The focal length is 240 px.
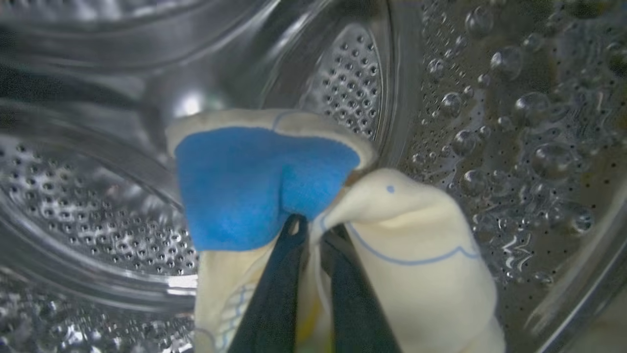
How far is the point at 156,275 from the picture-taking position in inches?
11.61

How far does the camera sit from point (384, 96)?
0.986 ft

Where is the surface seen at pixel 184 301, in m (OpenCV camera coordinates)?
(-0.163, 0.168, 0.298)

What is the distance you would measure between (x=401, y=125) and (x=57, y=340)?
1.388 ft

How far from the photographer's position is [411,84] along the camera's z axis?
293mm

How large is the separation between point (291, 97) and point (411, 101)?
0.492ft

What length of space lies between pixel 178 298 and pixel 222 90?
0.862 feet

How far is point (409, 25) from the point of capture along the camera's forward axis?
273mm

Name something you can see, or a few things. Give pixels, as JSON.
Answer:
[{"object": "clothes", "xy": [406, 236]}]

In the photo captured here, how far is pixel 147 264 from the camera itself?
0.29 metres

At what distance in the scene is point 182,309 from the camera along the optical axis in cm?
29.1

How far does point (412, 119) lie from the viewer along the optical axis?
0.30 m

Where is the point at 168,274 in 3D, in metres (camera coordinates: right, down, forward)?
(-0.186, 0.135, 0.300)

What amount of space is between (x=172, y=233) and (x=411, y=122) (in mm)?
325

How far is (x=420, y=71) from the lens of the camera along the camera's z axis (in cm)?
28.4
